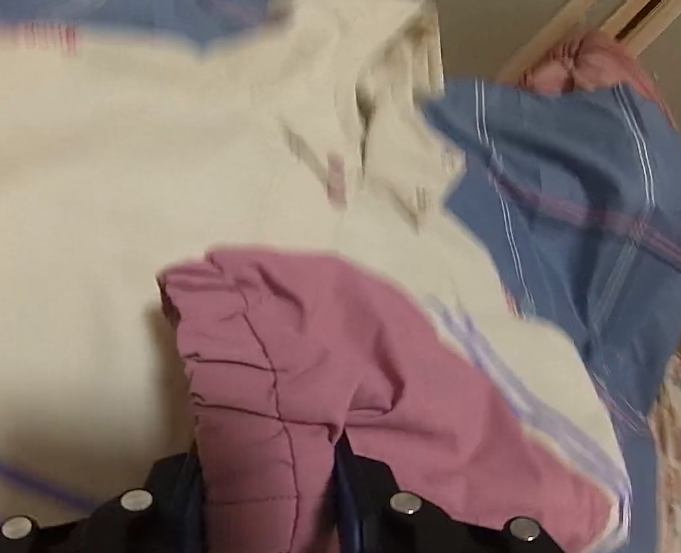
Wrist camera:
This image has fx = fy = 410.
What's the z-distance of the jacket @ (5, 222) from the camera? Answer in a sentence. From where the picture was taken, the jacket @ (5, 222) is about 13.5 centimeters away.
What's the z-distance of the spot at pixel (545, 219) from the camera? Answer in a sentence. From where the picture was taken, the spot at pixel (545, 219) is about 59.2 centimeters away.
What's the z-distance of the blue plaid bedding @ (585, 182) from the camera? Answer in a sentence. From where the picture was taken, the blue plaid bedding @ (585, 182) is about 56.8 centimeters away.
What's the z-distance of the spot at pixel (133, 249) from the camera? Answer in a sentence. From where the picture was taken, the spot at pixel (133, 249) is about 17.2 centimeters away.
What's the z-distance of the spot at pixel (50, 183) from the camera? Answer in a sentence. From where the picture was taken, the spot at pixel (50, 183) is about 15.7 centimeters away.
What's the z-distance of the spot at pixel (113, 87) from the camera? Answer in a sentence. From where the picture was taken, the spot at pixel (113, 87) is about 20.1 centimeters away.
